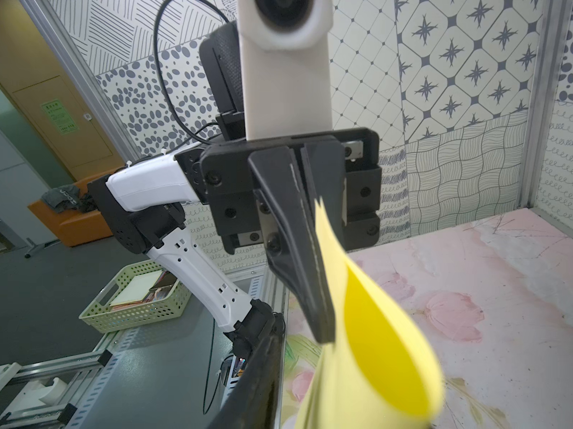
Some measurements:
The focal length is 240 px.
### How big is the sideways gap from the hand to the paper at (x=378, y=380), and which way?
1.1 cm right

